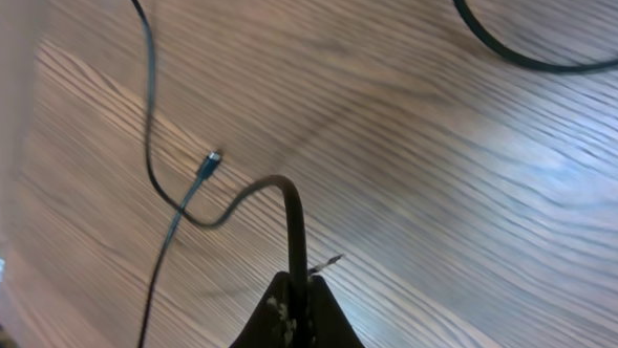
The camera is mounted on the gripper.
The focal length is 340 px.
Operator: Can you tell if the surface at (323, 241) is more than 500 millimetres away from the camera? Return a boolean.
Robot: false
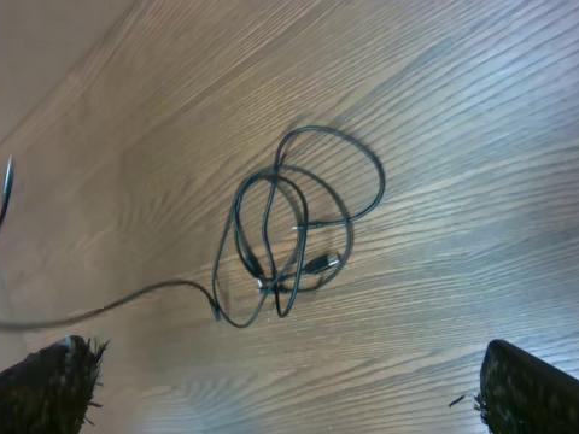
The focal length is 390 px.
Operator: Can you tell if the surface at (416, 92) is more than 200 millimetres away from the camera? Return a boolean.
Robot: true
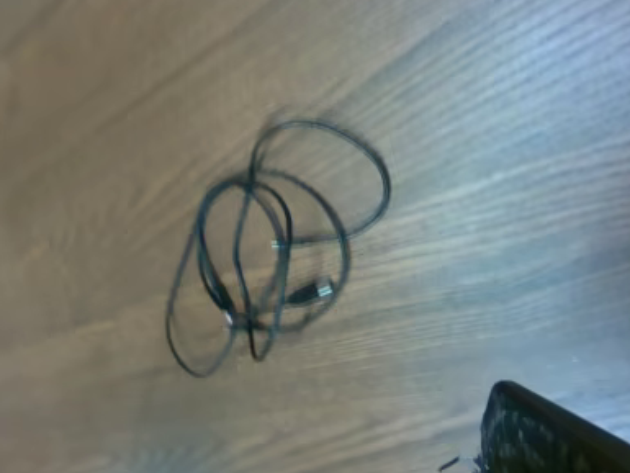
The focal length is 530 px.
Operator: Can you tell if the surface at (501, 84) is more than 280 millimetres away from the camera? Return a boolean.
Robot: true
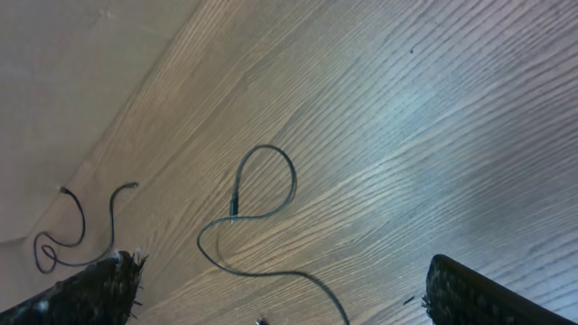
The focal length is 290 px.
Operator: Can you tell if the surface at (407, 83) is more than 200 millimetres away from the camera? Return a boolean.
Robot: true
